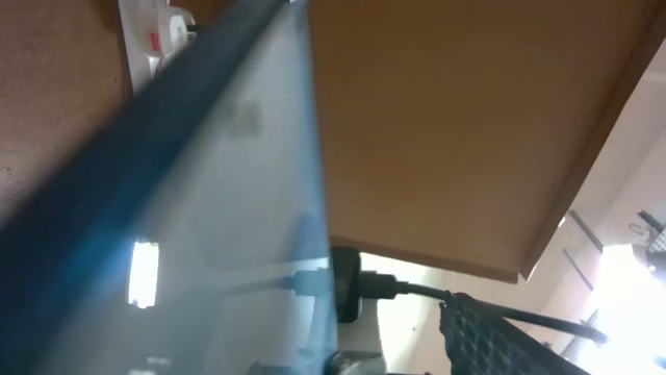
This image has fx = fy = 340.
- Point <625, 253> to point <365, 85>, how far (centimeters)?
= 267.2
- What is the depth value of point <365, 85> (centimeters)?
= 75.3
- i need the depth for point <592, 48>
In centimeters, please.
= 66.1
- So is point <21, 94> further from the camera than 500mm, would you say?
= No
